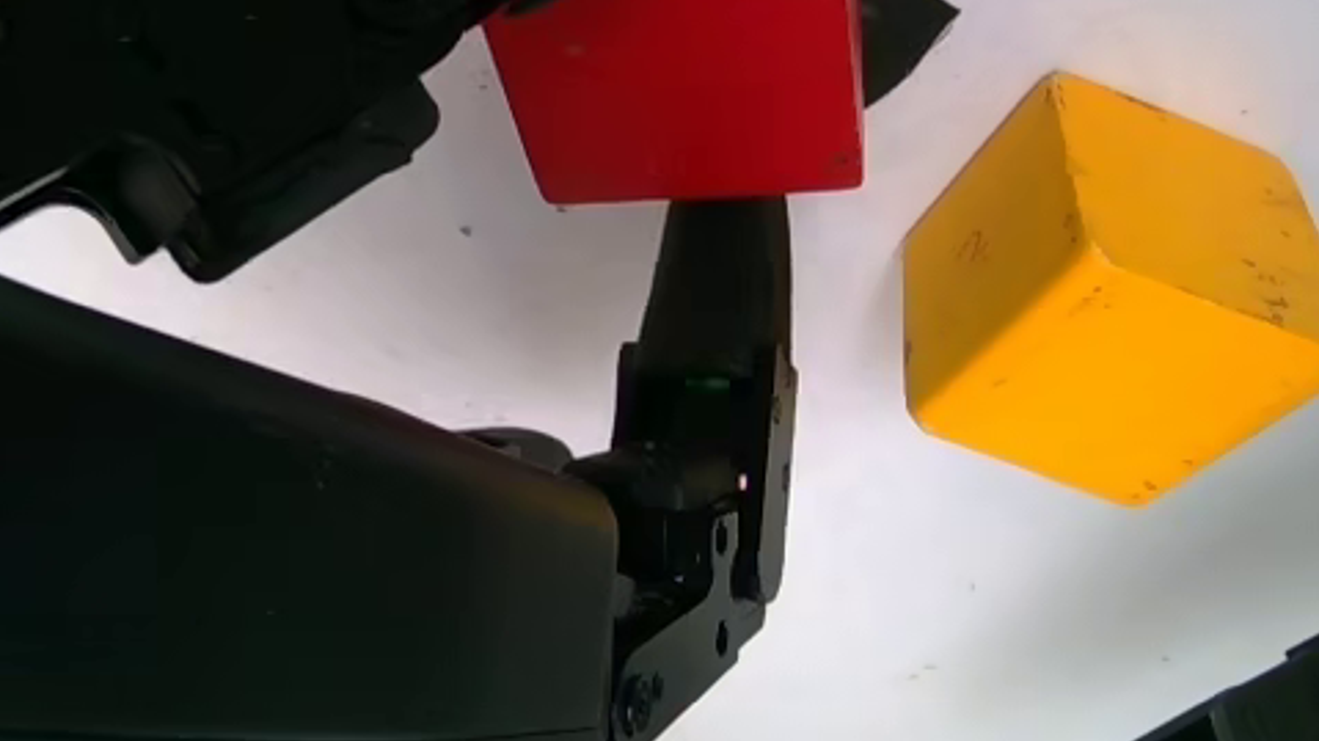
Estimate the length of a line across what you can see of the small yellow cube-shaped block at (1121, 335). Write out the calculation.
Physical size ~ 6.6 cm
Endpoints: (1065, 481), (1201, 129)
Size in the image = sqrt((1201 - 1065)**2 + (481 - 129)**2) = 377 px
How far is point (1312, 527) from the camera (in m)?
0.259
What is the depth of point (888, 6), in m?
0.188
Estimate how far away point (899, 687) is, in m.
0.359
